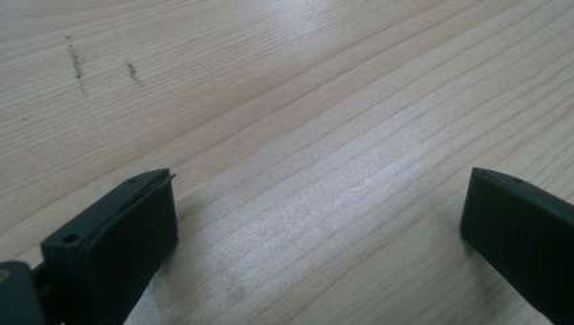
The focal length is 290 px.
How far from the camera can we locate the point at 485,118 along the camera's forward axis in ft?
0.382

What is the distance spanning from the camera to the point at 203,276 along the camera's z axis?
0.299ft

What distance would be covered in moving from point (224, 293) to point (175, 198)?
0.036 m

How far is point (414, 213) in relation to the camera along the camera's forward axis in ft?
0.327

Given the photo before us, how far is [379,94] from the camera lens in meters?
0.122

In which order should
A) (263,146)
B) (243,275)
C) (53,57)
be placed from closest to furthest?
(243,275) < (263,146) < (53,57)

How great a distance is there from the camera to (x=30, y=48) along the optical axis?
13.5 cm

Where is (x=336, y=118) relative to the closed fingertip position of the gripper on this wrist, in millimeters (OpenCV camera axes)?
(10, -25, 3)

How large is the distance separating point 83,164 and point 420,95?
0.135 metres

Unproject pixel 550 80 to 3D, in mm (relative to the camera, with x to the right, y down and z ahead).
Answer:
(112, -35, 125)

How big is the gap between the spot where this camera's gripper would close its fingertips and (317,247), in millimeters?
27

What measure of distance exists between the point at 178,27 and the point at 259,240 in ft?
0.358

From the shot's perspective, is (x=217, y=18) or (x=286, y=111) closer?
(x=286, y=111)

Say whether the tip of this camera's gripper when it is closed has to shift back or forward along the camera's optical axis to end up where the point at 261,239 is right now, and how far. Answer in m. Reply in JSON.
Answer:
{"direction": "back", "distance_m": 0.017}

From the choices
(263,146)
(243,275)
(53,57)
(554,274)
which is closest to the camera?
(554,274)

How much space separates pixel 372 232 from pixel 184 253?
0.062 metres

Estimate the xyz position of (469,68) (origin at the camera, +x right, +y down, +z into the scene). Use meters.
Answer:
(0.080, -0.041, 0.128)

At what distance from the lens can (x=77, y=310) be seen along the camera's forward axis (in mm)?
53

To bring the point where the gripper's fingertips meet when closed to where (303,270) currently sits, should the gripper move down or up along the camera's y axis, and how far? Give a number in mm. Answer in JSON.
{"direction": "down", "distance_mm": 26}

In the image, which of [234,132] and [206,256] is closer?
[206,256]

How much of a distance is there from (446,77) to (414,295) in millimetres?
90

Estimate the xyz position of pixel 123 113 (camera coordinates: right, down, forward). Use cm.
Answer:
(-6.6, -2.0, 11.8)

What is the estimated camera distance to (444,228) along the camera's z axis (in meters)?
0.097

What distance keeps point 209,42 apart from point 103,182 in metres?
0.076

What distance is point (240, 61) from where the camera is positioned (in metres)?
0.130

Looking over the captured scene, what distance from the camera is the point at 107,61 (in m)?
0.131
